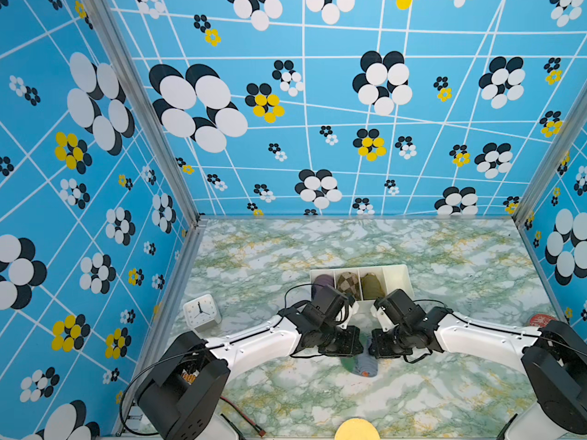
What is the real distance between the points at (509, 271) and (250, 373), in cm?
83.4
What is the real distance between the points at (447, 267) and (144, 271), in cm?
90.6
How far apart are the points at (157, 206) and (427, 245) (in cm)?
87.0
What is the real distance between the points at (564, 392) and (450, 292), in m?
0.59
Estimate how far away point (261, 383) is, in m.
0.86
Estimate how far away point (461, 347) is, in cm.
60.4
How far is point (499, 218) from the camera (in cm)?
122.7
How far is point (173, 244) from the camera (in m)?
1.15
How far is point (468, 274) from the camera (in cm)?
107.0
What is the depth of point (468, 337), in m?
0.58
